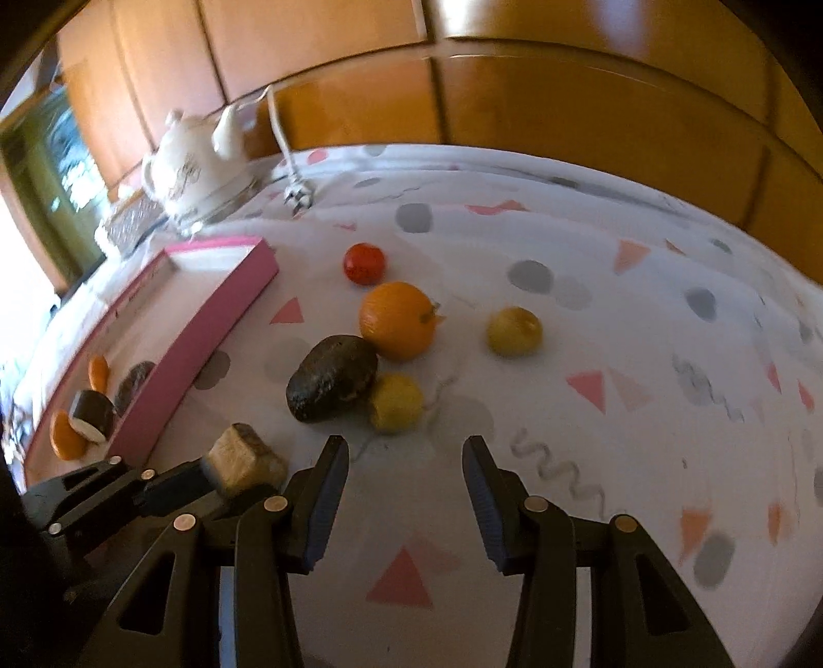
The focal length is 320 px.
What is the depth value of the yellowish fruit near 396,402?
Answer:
128 mm.
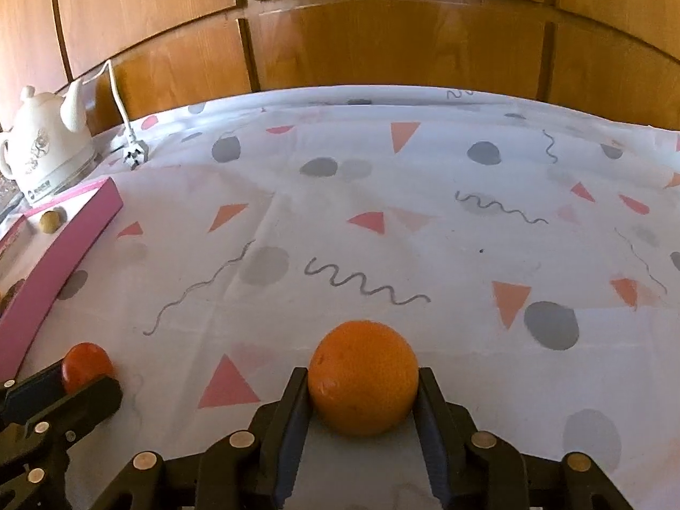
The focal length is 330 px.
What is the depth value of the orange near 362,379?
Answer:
97 mm.
